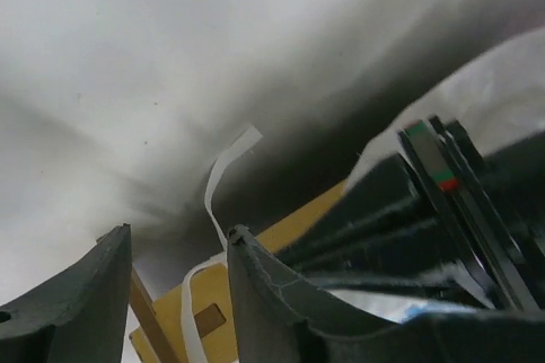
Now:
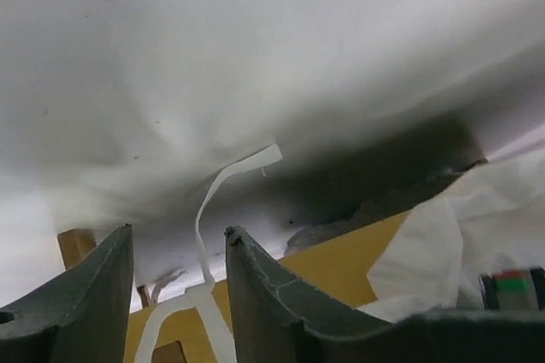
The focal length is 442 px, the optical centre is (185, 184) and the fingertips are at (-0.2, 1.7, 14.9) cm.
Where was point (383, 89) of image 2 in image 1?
[320, 63]
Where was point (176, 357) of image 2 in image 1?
[216, 317]
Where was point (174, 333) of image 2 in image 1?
[211, 294]
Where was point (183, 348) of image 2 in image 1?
[220, 309]
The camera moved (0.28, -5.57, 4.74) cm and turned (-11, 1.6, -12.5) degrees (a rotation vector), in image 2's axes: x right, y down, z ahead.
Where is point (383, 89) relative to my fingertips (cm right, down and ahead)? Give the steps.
Same point in image 1: (320, 63)
Lens distortion: small
Corrected for the turn = (320, 63) rotated by (11, -1.6, 12.5) degrees = (349, 2)
Shift in y = 2 - 89 = -87 px
Pixels from centre = 2 - 184 = -182 px
Depth = (focal length * move down - pixels from centre * move ahead) / shift = (442 * (-5.57) - (-182) * 4.74) / (-87) = (-2461.94 - (-862.68)) / (-87) = -1599.26 / (-87) = 18.4 cm
Right of the camera = (x - centre x) * depth / focal length = (383 - 185) * 18.4 / 442 = 8.2 cm
Down from the camera = (y - centre y) * depth / focal length = (89 - 184) * 18.4 / 442 = -4.0 cm
Offset = (right, down, depth) - fingertips = (8.2, -4.0, 18.4) - (-0.2, 1.7, 14.9) = (8.4, -5.7, 3.5) cm
Would closing now pinch that exact spot? no
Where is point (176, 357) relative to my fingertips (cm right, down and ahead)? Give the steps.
Same point in image 1: (216, 317)
Lens distortion: small
Corrected for the turn = (216, 317) rotated by (11, -1.6, 12.5) degrees = (183, 231)
Shift in y = 231 - 357 = -126 px
Pixels from centre = 231 - 184 = 47 px
Depth = (focal length * move down - pixels from centre * move ahead) / shift = (442 * (-5.57) - 47 * 4.74) / (-126) = (-2461.94 - 222.78) / (-126) = -2684.72 / (-126) = 21.3 cm
Right of the camera = (x - centre x) * depth / focal length = (176 - 185) * 21.3 / 442 = -0.4 cm
Down from the camera = (y - centre y) * depth / focal length = (357 - 184) * 21.3 / 442 = 8.3 cm
Offset = (right, down, depth) - fingertips = (-0.4, 8.3, 21.3) - (-0.2, 1.7, 14.9) = (-0.2, 6.6, 6.4) cm
Would closing now pinch that exact spot? no
